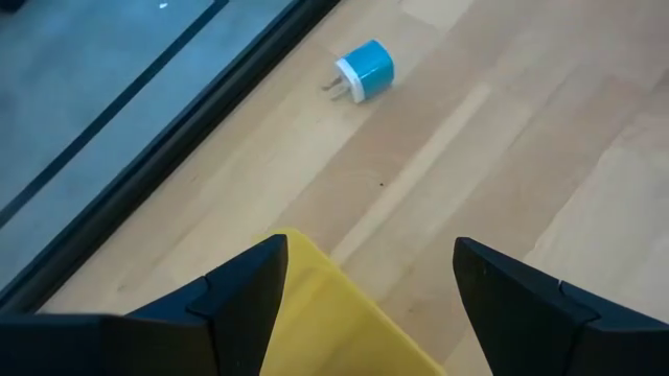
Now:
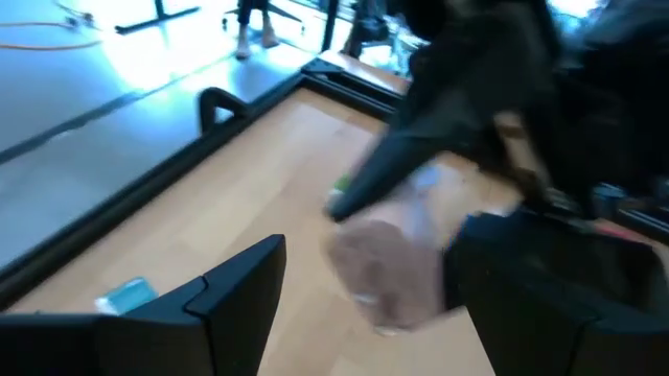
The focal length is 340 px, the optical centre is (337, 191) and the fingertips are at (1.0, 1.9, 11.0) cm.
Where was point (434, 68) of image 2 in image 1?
out of view
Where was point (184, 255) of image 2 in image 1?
[411, 24]
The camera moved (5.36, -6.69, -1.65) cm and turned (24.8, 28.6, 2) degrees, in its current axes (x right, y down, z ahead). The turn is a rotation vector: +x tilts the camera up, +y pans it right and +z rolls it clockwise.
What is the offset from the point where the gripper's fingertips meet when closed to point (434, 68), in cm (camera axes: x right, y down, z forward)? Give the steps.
In image 1: out of view, so can't triangulate
Estimated depth ≈ 12.3 cm
Right of the camera = (x - centre x) × depth / focal length = (434 - 337) × 12.3 / 340 = 3.5 cm
Down from the camera = (y - centre y) × depth / focal length = (68 - 191) × 12.3 / 340 = -4.4 cm
From the fingertips = (right, down, depth) - fingertips = (3.5, -4.4, 12.3) - (1.0, 1.9, 11.0) = (2.5, -6.3, 1.3) cm
Would closing now pinch that exact spot? no
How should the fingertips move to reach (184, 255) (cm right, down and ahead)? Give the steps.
In image 1: (411, 24)
Lens distortion: small
Corrected for the turn = (411, 24) rotated by (-24.8, -28.6, -2) degrees = (233, 185)
Parallax in y = 185 - 255 = -70 px
Pixels from centre = 185 - 191 = -6 px
Depth = (focal length × move down - pixels from centre × move ahead) / parallax = (340 × (-6.69) - (-6) × (-1.65)) / (-70) = (-2274.6 - 9.9) / (-70) = -2284.5 / (-70) = 32.6 cm
Right of the camera = (x - centre x) × depth / focal length = (184 - 337) × 32.6 / 340 = -14.7 cm
Down from the camera = (y - centre y) × depth / focal length = (255 - 191) × 32.6 / 340 = 6.1 cm
From the fingertips = (right, down, depth) - fingertips = (-14.7, 6.1, 32.6) - (1.0, 1.9, 11.0) = (-15.7, 4.2, 21.6) cm
Would closing now pinch that exact spot? no
